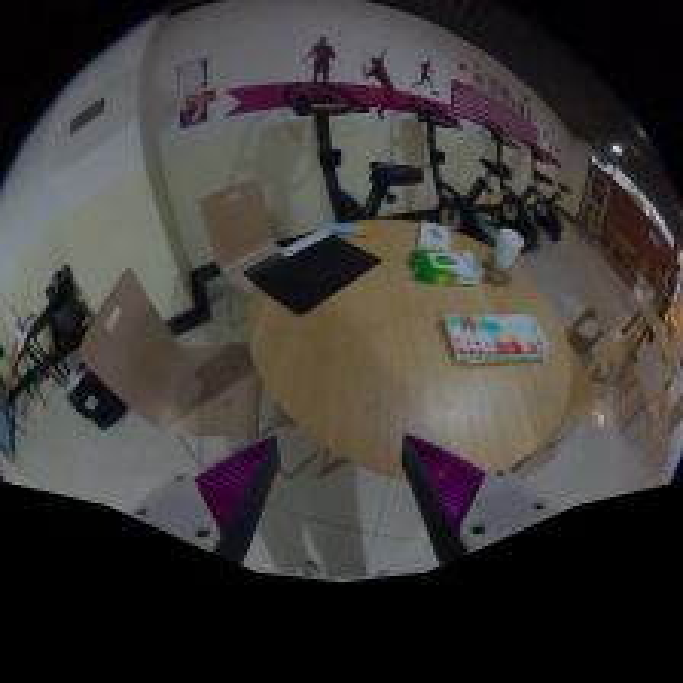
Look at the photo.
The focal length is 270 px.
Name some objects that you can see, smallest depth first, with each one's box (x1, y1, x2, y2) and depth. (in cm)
1. cup with white lid: [494, 226, 524, 271]; 62.0 cm
2. black mat: [244, 235, 381, 314]; 65.5 cm
3. green wipes package: [409, 250, 482, 284]; 67.2 cm
4. wooden chair: [79, 268, 262, 439]; 80.7 cm
5. wooden chair: [198, 180, 281, 293]; 118.4 cm
6. black exercise bike: [409, 98, 512, 247]; 196.4 cm
7. black exercise bike: [476, 125, 540, 253]; 262.1 cm

